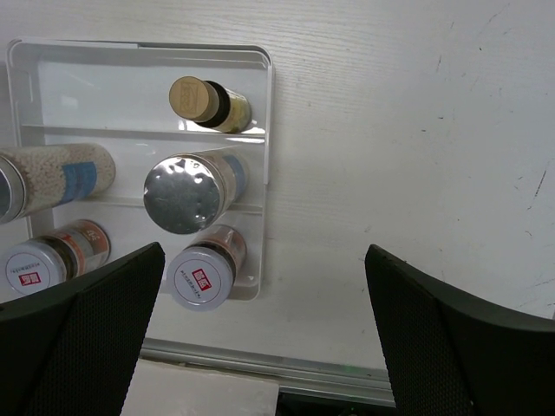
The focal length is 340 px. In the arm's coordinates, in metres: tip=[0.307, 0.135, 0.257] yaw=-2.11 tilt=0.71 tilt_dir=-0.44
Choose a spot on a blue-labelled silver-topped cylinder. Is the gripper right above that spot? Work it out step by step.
Blue-labelled silver-topped cylinder: at (192, 188)
Where the gripper would land: (290, 189)
Offset right in the picture: about -0.062 m
Offset up in the picture: about 0.016 m
Picture right, in the arm's axes = (cos(yaw), sin(yaw)) = (cos(-2.11), sin(-2.11)) = (-0.513, -0.858)
Picture up, in the arm's axes = (-sin(yaw), cos(yaw)) = (0.858, -0.513)
Move = offset right * picture right + offset up * picture up = -0.062 * (-0.513, -0.858) + 0.016 * (0.858, -0.513) = (0.046, 0.045) m
New position = tip + move = (0.307, 0.135) + (0.046, 0.045) = (0.353, 0.180) m
Distance to move = sqrt(0.046^2 + 0.045^2) = 0.064 m
Lined up (within 0.02 m)? 0.064 >= 0.02, so no
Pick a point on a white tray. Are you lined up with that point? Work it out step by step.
White tray: at (99, 93)
Where the gripper would land: (290, 189)
Offset right in the picture: about -0.214 m
Offset up in the picture: about 0.105 m
Picture right, in the arm's axes = (cos(yaw), sin(yaw)) = (cos(-2.11), sin(-2.11)) = (-0.513, -0.858)
Picture up, in the arm's axes = (-sin(yaw), cos(yaw)) = (0.858, -0.513)
Move = offset right * picture right + offset up * picture up = -0.214 * (-0.513, -0.858) + 0.105 * (0.858, -0.513) = (0.200, 0.130) m
New position = tip + move = (0.307, 0.135) + (0.200, 0.130) = (0.507, 0.265) m
Distance to move = sqrt(0.200^2 + 0.130^2) = 0.239 m
Lined up (within 0.02 m)? 0.239 >= 0.02, so no
